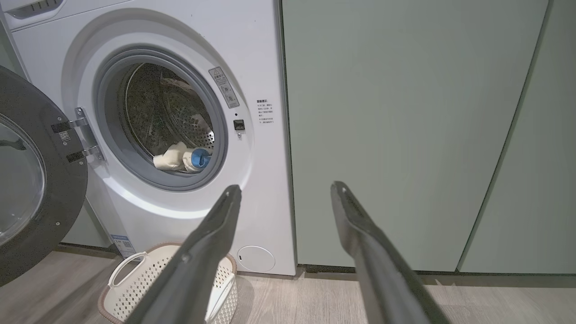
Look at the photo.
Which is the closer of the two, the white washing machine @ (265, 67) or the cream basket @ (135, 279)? the white washing machine
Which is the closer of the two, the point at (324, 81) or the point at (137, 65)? the point at (324, 81)
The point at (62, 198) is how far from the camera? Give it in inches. 19.5 inches
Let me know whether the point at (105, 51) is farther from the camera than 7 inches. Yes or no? yes
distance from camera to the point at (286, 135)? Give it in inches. 18.4 inches
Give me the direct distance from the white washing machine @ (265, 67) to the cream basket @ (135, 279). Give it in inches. 25.3 inches
